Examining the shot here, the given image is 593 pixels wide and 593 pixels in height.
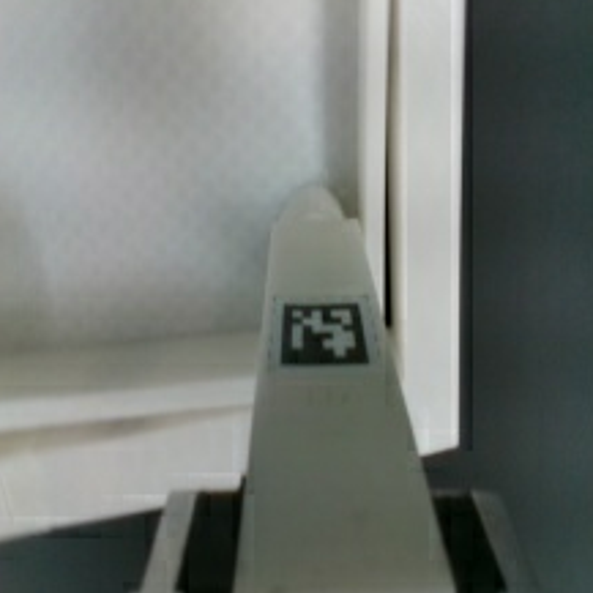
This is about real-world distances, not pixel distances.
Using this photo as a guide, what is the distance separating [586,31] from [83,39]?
0.194 m

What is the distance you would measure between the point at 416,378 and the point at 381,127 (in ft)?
0.180

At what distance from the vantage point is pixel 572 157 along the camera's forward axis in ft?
0.572

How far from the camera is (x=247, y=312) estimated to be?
0.626 ft

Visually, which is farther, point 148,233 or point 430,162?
point 148,233

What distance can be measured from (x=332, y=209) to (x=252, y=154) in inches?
1.38

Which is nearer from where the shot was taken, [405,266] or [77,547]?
[405,266]

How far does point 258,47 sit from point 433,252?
79 mm

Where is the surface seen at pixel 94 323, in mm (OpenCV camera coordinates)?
(-90, 7, 193)

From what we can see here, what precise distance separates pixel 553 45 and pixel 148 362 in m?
0.179

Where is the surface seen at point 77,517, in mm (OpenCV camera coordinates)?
(-90, 51, 180)

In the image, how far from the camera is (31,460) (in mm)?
176

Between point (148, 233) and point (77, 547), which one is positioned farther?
point (77, 547)

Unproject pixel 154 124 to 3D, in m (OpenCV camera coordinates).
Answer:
(-0.057, -0.039, 0.175)

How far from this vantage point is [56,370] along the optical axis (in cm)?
19.1

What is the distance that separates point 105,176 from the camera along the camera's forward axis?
0.180 meters

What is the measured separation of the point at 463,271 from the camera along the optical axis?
0.186 metres

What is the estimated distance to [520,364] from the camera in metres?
0.195

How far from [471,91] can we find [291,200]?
0.249 feet

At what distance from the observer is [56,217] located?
184 mm

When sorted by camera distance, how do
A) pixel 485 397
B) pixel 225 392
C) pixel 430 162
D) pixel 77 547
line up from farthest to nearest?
pixel 77 547
pixel 485 397
pixel 225 392
pixel 430 162

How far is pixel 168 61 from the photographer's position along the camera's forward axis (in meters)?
0.170

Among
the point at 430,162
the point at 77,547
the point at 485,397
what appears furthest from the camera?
the point at 77,547
